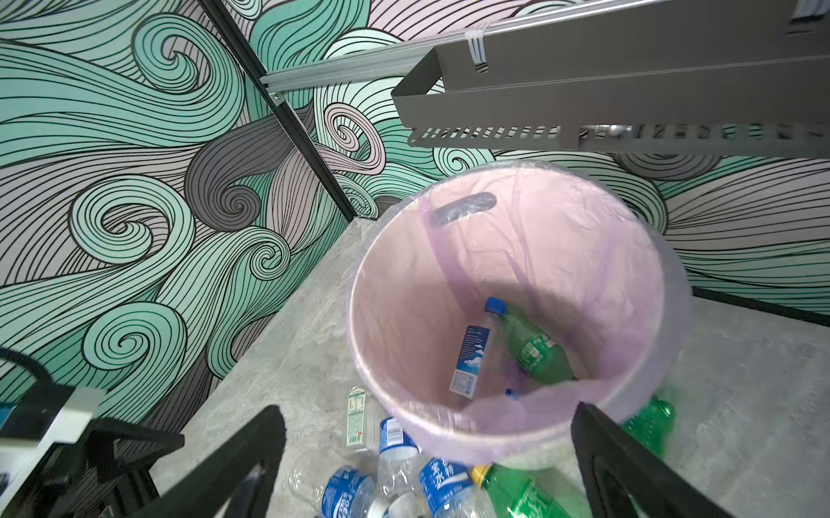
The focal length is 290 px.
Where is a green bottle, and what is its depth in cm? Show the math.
Pixel: (540, 355)
Edges: (517, 361), (543, 331)
Size in the image = sqrt((543 - 517)^2 + (361 - 331)^2) = 40 px
Physical size ≈ 5.9 cm
Depth = focal length * physical size / size in the image = 290 * 5.9 / 40 = 42.8 cm
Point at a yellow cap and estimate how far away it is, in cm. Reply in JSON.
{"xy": [480, 477], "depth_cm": 38.1}
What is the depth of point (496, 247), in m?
0.41
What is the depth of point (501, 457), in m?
0.18
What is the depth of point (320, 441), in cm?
52.4
